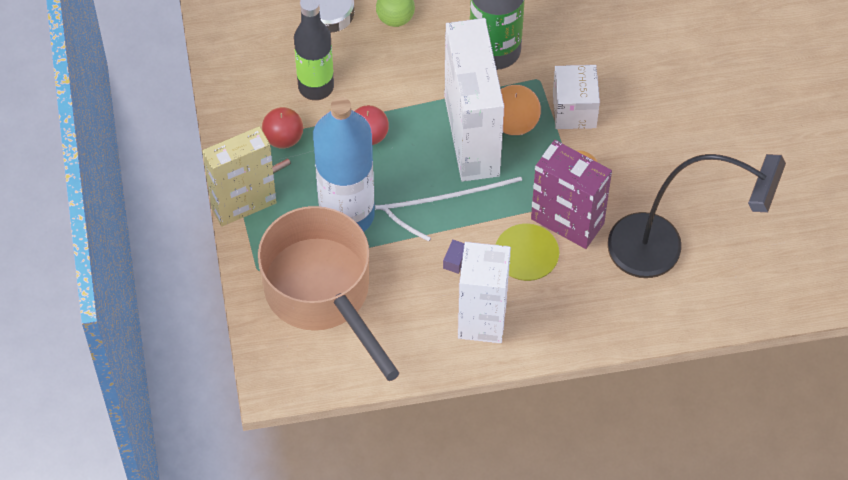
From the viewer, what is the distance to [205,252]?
4183 mm

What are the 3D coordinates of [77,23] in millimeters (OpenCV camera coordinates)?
(-565, -353, 3532)

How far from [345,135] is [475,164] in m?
0.31

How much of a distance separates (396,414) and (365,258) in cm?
71.3

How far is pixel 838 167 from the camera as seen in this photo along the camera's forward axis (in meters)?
3.50

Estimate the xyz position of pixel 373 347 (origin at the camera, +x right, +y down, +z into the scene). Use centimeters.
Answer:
(-7.5, 15.9, 321.0)

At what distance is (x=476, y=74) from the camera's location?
10.968 ft

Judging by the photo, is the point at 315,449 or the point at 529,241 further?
the point at 315,449

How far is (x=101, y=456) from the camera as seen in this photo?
13.019 feet

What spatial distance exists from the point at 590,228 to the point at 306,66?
53.0 centimetres

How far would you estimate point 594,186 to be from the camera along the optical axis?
3.29 m

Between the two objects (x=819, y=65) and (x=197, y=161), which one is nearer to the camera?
(x=819, y=65)

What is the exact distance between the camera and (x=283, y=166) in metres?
3.49

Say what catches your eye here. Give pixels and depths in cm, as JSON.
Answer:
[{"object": "pot", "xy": [319, 274], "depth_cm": 339.9}, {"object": "coaster", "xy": [530, 251], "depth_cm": 342.0}]

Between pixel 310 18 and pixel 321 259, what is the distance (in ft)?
1.24

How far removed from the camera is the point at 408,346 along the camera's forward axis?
334.1cm

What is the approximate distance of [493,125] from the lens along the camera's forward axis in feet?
11.02

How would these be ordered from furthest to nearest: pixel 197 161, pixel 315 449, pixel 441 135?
pixel 197 161 → pixel 315 449 → pixel 441 135
